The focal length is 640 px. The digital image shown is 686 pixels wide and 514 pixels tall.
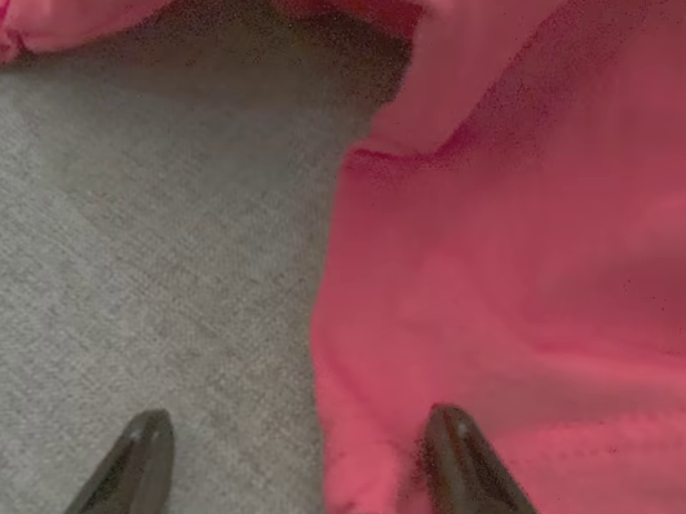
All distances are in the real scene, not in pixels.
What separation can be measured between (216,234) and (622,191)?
0.241 ft

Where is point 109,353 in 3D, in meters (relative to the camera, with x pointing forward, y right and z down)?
(0.108, -0.041, 0.017)

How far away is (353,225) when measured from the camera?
0.396 feet

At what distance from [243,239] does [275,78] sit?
1.77 inches

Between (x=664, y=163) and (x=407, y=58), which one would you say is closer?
(x=664, y=163)

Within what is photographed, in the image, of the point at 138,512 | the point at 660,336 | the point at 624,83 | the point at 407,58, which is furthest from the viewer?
the point at 407,58

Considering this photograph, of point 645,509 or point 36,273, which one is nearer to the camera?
point 645,509

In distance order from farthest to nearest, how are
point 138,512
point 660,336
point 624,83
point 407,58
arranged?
point 407,58 → point 624,83 → point 660,336 → point 138,512

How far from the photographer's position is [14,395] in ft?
0.337

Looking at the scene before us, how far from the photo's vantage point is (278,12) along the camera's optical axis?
16.2cm

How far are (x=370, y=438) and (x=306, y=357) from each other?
19 millimetres

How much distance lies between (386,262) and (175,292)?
0.127 feet

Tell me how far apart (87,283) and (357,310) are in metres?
0.051

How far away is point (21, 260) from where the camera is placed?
11.9cm

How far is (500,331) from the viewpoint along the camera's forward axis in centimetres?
10.7

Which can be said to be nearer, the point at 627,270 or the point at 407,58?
the point at 627,270

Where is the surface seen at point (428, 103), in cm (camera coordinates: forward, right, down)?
(11.8, 1.4, -2.6)

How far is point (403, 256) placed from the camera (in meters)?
0.117

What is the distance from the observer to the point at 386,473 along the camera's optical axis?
93mm

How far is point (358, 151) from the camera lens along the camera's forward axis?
0.427ft

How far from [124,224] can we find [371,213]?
48 millimetres

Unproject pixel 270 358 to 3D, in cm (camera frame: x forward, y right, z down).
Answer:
(10.8, -1.2, 1.7)

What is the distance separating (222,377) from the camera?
10.6 cm
